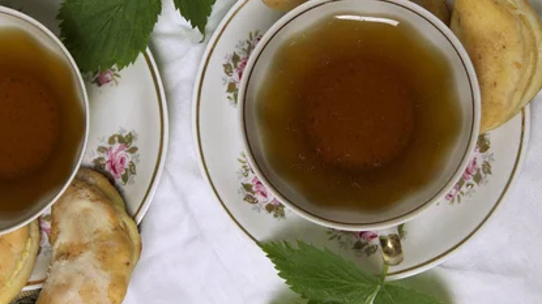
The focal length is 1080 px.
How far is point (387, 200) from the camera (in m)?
0.44
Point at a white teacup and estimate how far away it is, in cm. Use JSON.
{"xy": [361, 9], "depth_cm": 44.0}
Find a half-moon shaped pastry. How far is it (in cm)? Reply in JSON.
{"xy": [82, 269], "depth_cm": 47.1}
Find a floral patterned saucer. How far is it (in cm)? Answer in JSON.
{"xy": [289, 225], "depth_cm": 47.6}
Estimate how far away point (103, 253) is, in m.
0.47
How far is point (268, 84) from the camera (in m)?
0.45
